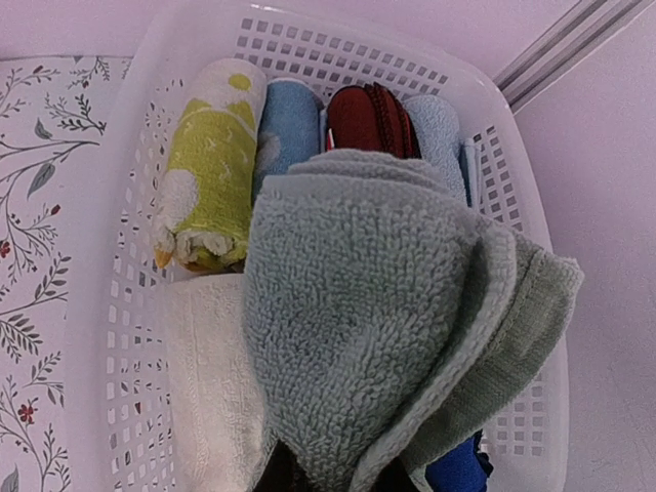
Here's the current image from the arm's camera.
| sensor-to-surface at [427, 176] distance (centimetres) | 9 |
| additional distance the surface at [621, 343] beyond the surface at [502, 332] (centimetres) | 12 |
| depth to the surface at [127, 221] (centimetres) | 13 |
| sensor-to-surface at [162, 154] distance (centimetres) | 16 |
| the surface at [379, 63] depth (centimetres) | 23 |
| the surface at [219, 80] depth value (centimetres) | 19 |
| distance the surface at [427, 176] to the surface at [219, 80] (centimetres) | 16 |
